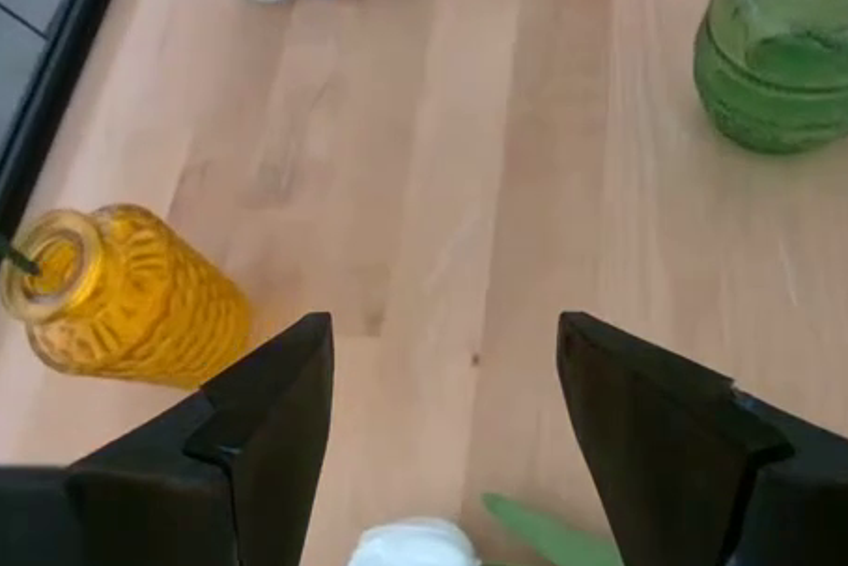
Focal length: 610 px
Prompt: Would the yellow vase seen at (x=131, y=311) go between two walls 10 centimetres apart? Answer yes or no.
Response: Yes.

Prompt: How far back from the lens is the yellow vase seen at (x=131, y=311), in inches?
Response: About 9.1 inches.

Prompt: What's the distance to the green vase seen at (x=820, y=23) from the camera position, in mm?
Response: About 191 millimetres.

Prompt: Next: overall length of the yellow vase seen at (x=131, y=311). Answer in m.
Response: About 0.106 metres.

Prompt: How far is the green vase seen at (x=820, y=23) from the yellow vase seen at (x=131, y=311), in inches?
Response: About 10.2 inches.

